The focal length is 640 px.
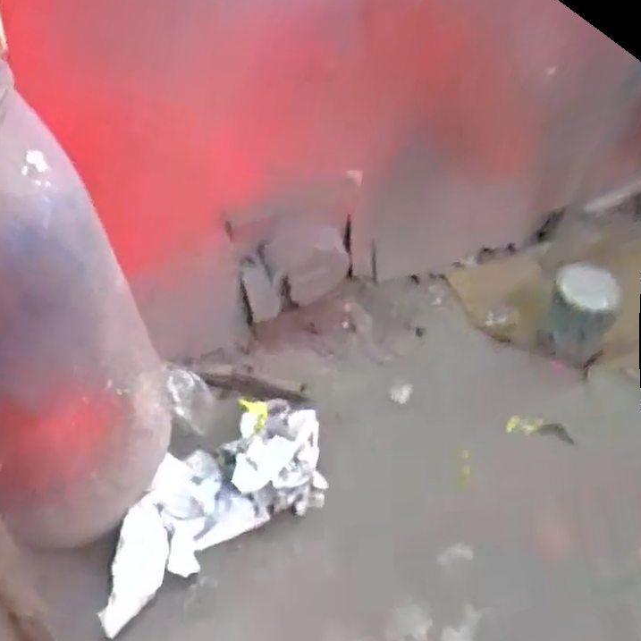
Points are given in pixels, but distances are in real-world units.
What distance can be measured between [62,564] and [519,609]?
93.3cm

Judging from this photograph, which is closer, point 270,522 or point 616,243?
point 270,522

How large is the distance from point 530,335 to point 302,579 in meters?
0.791

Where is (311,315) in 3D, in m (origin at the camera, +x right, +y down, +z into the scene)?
(-0.024, -0.014, 1.703)

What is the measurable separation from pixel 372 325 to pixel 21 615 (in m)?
1.023

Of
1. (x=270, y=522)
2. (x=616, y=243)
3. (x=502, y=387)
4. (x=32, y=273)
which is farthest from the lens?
(x=616, y=243)

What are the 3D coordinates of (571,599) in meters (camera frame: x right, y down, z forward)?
(0.521, 0.579, 1.318)

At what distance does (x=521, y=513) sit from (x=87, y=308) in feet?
3.357

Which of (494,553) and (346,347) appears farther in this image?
(346,347)

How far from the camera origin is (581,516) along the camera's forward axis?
1.379 m

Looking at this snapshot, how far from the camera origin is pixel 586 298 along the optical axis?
4.900 ft

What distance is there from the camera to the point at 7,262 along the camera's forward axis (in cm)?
90.4

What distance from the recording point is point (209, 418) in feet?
4.897

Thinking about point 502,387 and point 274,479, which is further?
point 502,387

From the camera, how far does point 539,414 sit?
150.5cm

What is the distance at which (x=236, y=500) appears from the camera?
1.366 meters

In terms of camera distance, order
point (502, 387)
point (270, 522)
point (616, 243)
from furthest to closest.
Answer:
point (616, 243) → point (502, 387) → point (270, 522)

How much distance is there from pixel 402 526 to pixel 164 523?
0.512 m

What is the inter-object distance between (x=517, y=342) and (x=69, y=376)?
41.32 inches

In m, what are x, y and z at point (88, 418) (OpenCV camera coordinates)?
(-0.401, 0.170, 1.097)

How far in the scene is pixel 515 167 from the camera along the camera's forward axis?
161.5 cm

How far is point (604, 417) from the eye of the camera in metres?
1.448

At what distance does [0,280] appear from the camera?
0.915 metres
